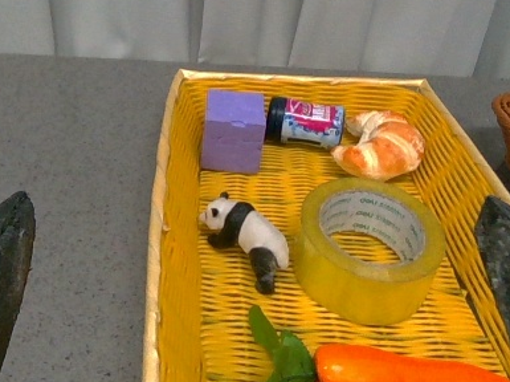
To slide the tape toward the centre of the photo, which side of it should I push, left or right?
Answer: Right
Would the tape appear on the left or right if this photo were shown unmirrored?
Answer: Right
